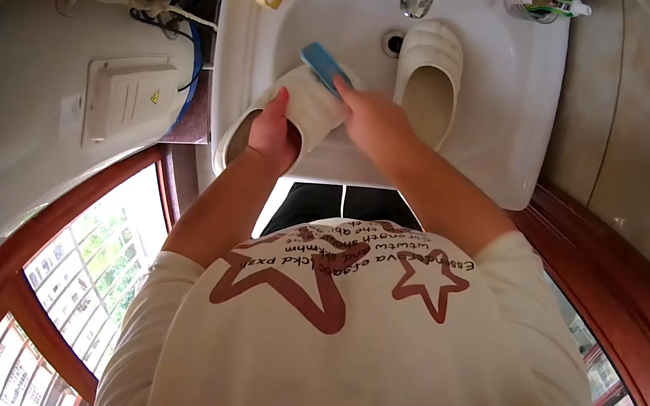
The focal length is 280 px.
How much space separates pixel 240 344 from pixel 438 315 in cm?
15.3

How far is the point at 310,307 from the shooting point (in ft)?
0.705

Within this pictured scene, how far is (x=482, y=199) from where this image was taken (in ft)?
1.026

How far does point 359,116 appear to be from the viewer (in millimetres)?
371

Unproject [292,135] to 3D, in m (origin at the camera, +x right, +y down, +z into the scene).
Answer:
(-0.050, -0.101, 0.409)

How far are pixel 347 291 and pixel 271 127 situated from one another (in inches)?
10.08

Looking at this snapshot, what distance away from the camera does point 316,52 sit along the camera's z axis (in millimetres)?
400

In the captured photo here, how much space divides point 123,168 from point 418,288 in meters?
1.170

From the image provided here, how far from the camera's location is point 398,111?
13.91 inches

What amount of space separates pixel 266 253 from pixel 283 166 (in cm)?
18.5

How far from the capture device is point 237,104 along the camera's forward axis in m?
0.435

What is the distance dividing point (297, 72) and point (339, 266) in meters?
0.313

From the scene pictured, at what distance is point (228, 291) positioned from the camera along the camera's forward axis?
0.218 m

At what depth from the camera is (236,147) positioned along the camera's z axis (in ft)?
1.358

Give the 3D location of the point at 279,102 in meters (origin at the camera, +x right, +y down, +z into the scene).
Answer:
(-0.069, -0.145, 0.384)

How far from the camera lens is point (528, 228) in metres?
0.535

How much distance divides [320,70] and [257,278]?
1.066ft

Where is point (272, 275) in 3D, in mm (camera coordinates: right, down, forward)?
(-45, 61, 229)
